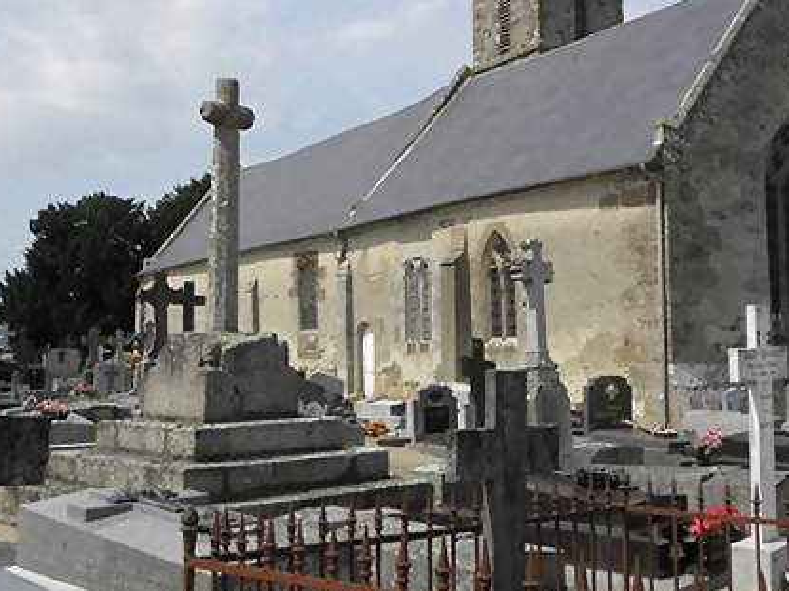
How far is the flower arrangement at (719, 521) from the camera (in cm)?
517.6
